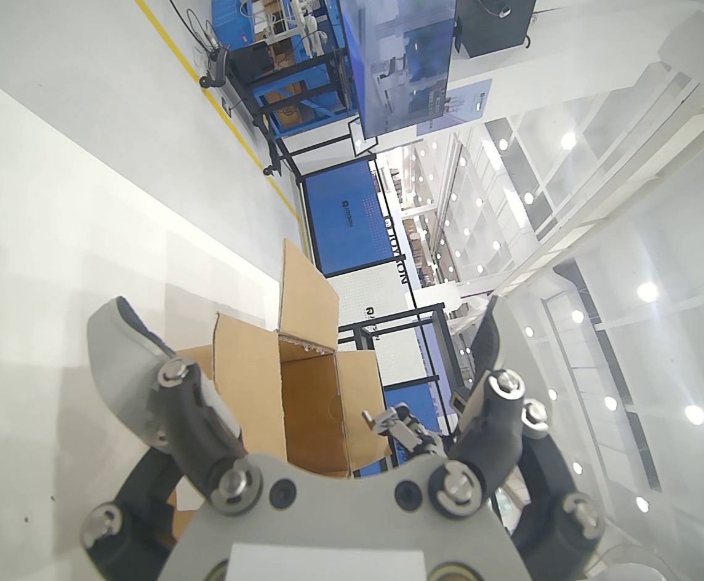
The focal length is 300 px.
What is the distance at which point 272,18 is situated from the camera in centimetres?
242.7

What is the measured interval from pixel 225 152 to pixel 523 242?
4.87 m

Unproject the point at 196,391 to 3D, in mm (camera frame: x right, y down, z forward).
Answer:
(-41, 27, 77)

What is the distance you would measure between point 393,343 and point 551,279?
376.9cm

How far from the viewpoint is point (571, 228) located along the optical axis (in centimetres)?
423.5

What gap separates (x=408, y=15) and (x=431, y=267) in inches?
168.58

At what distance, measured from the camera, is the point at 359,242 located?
3626 millimetres

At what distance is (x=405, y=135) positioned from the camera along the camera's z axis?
3525mm

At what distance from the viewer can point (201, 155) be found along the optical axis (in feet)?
5.73

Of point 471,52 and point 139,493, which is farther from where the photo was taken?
point 471,52

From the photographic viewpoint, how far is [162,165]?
4.528 feet

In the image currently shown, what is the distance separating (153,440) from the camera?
79 mm

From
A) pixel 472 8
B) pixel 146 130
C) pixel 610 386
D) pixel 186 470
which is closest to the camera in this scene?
pixel 186 470

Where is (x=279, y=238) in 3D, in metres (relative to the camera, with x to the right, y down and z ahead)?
(-0.699, -0.498, 2.811)

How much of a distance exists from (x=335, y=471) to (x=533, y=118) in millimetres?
5360

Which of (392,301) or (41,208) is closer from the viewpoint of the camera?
(41,208)

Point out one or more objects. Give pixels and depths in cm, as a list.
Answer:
- box (307,400): 59.6 cm

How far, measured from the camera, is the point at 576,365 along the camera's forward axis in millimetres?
5001
